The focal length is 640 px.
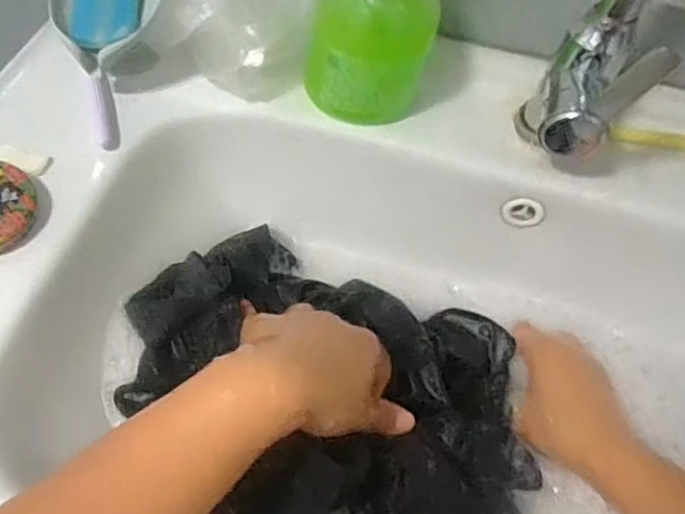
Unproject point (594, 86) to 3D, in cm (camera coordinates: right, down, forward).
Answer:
(15.5, -10.9, 44.2)

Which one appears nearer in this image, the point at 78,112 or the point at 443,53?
the point at 78,112

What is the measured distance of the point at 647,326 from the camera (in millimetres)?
530

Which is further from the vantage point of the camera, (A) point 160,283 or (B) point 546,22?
(B) point 546,22

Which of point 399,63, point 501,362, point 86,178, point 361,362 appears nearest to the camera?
point 361,362

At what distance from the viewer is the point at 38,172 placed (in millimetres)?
393

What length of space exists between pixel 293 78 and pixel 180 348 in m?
0.219

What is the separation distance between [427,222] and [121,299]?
0.823ft

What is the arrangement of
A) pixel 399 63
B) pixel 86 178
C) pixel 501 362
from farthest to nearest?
1. pixel 501 362
2. pixel 399 63
3. pixel 86 178

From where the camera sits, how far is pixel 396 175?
1.704 ft

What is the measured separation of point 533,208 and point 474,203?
5.0cm

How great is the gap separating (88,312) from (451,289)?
287mm

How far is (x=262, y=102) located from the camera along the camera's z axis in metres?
0.476

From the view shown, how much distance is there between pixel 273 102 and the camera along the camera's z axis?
1.571 feet

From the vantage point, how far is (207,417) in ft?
0.914

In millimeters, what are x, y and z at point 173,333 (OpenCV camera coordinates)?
(-110, 50, 401)

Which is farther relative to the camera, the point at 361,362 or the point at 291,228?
the point at 291,228

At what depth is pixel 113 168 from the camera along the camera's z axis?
1.354ft

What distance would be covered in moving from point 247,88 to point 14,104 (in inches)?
6.71

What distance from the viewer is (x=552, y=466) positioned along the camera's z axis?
1.517ft

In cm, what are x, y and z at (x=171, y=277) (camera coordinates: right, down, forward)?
(-11.7, 1.4, 42.3)

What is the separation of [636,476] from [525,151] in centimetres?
22.0

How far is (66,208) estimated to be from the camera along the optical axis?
38.6 cm
